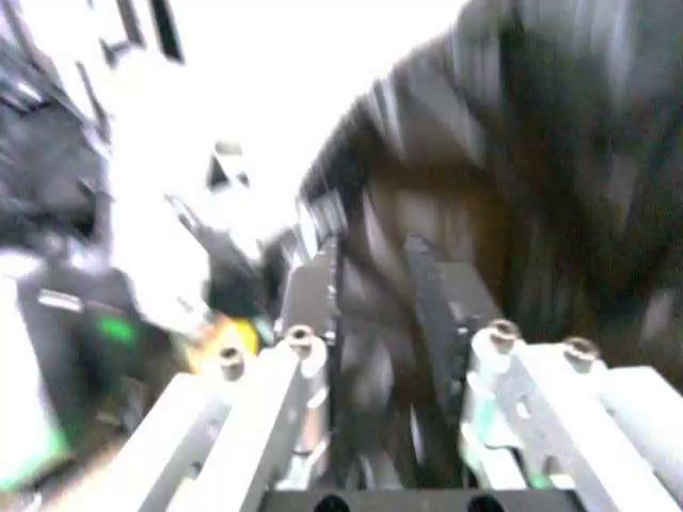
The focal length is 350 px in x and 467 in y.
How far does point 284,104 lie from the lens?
580 millimetres

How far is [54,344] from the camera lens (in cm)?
48.6

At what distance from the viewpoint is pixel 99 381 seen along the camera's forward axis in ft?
1.758

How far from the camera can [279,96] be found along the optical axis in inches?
22.74

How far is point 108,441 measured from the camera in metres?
0.553

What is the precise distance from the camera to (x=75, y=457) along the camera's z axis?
53.6 cm

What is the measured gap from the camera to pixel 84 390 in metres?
0.524
